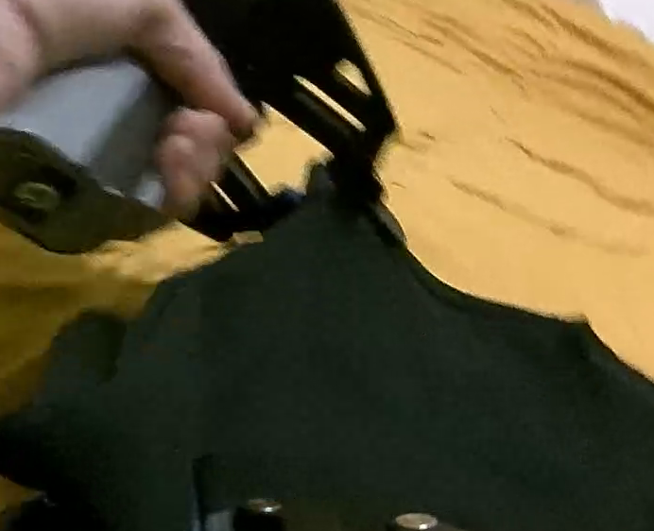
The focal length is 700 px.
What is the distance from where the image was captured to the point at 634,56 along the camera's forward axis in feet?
4.681

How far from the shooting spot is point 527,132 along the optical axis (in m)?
1.030

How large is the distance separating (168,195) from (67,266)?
11.1 centimetres

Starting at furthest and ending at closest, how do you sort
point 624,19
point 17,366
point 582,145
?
point 624,19, point 582,145, point 17,366

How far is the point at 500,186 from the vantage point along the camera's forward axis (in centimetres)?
68.3

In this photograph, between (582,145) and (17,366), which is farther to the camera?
(582,145)

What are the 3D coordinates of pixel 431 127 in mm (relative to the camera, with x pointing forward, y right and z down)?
(831, 128, -163)

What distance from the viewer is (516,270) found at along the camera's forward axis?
504 mm

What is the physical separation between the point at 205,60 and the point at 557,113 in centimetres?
118.5

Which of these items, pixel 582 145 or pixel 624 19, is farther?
pixel 624 19

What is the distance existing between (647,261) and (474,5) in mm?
994

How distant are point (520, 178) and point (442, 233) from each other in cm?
29.1

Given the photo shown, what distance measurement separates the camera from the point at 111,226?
17.9 centimetres

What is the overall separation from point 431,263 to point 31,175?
0.324 metres

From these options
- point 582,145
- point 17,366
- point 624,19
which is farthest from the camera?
point 624,19

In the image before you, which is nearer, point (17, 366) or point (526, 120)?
point (17, 366)

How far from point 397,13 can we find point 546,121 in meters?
0.416

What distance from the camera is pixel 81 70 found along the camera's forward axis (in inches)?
7.19

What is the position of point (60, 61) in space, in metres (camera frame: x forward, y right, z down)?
(0.176, -0.070, -0.056)

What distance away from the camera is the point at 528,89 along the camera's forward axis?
1.346 m

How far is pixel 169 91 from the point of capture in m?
0.211

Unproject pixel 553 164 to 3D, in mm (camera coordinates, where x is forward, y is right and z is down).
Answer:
(935, 315, -137)

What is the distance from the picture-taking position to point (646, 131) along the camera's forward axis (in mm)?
1347
